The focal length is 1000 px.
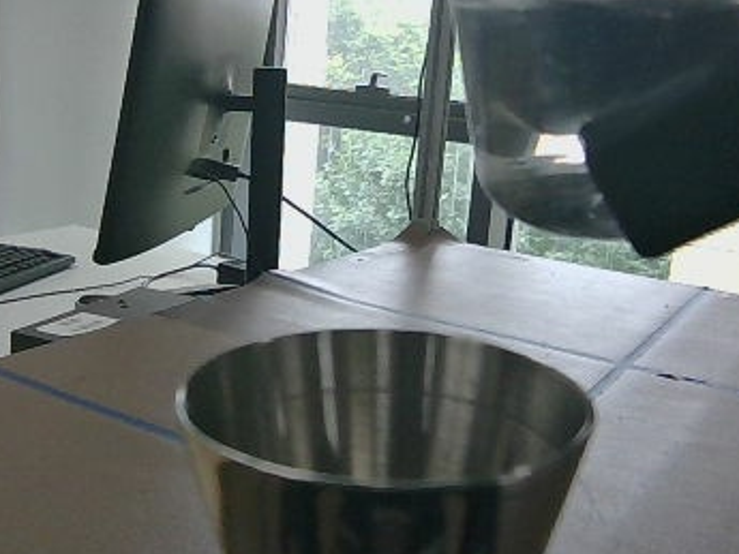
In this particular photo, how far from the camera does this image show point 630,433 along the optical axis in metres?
0.770

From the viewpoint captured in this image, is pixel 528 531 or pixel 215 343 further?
pixel 215 343

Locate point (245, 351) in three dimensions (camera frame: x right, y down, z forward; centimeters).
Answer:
(-1.6, 1.0, 13.0)

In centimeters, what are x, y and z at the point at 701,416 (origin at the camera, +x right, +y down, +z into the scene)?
(26.3, 11.0, 82.2)

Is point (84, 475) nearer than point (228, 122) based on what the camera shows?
Yes

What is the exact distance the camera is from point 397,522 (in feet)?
0.311

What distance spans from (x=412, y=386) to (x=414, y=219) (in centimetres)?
126.3

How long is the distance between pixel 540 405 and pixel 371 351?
26mm

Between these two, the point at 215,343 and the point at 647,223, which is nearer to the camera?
the point at 647,223

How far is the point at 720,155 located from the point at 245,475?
74 mm

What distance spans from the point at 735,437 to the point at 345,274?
513mm

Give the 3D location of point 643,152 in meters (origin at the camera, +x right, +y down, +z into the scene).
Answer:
(0.036, -0.017, 0.134)

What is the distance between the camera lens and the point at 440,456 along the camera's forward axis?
14.0 centimetres

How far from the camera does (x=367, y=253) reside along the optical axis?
1.291 m

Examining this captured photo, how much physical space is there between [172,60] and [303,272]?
30.5 cm

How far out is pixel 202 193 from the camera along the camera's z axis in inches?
47.54

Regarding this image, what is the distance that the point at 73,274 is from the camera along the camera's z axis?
1435mm

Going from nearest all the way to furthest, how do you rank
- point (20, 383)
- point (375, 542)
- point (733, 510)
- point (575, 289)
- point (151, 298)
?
point (375, 542) < point (733, 510) < point (20, 383) < point (151, 298) < point (575, 289)

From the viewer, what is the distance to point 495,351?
0.474 ft

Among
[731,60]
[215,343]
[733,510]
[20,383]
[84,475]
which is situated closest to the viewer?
[731,60]

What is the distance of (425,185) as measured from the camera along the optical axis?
139.1 centimetres

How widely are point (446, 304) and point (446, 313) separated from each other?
0.030m

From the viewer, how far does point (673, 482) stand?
69.0 cm
